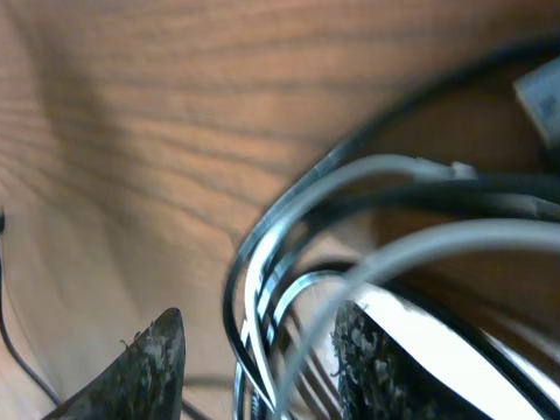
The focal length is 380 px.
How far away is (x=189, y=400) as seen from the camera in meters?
0.18

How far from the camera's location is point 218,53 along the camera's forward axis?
0.13 meters

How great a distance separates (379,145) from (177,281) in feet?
0.36

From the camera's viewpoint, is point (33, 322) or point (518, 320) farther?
point (33, 322)

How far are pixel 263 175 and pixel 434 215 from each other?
0.06 meters

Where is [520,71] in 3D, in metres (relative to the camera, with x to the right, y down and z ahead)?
(0.050, -0.029, 0.082)

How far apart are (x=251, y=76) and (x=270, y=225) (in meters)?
0.05

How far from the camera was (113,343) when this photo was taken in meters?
0.22

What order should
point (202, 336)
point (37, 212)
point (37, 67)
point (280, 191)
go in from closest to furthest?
1. point (280, 191)
2. point (202, 336)
3. point (37, 67)
4. point (37, 212)

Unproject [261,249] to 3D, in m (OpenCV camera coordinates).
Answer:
(-0.007, 0.014, 0.133)

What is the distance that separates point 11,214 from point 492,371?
328mm

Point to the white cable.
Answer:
[488, 238]

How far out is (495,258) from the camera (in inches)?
3.61

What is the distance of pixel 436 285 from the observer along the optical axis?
0.10 meters

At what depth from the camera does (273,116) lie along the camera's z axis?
0.12m

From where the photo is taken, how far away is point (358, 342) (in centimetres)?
8.3

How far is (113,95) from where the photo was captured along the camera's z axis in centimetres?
16.8

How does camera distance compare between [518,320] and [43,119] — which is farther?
[43,119]
